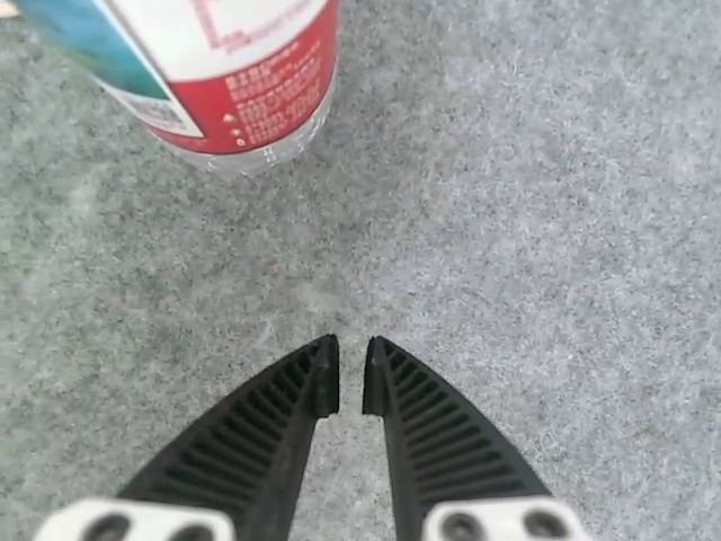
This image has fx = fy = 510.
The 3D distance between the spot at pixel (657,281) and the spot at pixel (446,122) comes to 4 in.
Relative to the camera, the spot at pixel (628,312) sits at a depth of 8 in.
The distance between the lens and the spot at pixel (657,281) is 8 in.
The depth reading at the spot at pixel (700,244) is 8 in.
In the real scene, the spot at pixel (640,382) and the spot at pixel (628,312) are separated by 1 in, point to point.
